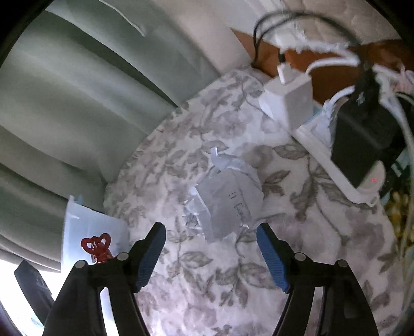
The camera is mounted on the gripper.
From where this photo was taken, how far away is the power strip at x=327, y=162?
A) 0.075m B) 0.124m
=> B)
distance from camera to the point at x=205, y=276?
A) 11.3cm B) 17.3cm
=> B)
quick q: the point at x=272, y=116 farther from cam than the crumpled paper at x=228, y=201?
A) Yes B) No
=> A)
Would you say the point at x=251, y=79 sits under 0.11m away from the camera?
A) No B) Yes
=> A)
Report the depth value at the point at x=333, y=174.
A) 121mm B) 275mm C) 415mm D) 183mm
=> A)
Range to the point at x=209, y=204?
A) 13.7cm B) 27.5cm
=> A)
